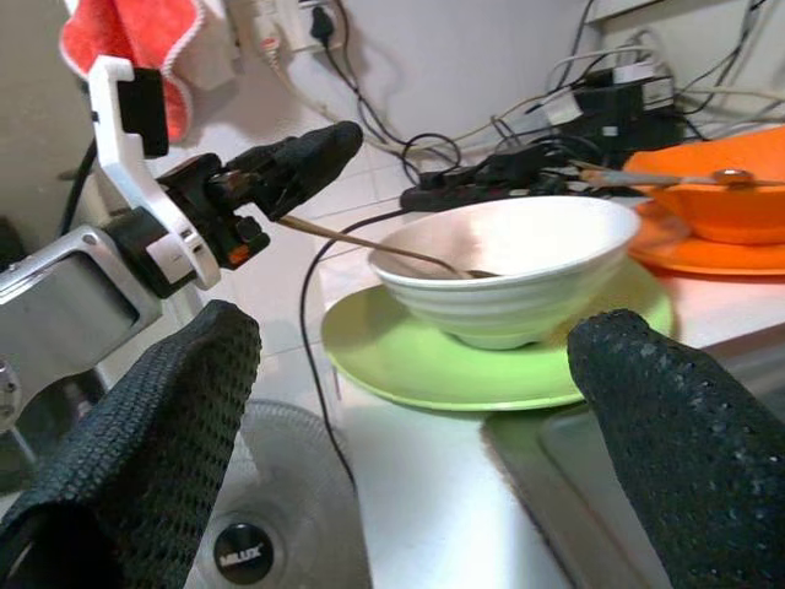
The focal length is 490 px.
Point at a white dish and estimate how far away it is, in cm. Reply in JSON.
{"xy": [555, 248], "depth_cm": 32.4}
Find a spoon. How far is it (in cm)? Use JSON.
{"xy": [290, 221], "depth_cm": 27.1}
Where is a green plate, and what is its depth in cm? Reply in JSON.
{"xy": [390, 352], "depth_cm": 32.2}
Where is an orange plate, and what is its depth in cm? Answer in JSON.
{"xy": [666, 244], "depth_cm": 37.9}
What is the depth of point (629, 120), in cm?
64.0
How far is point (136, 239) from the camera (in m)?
0.227
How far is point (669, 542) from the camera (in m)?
0.068
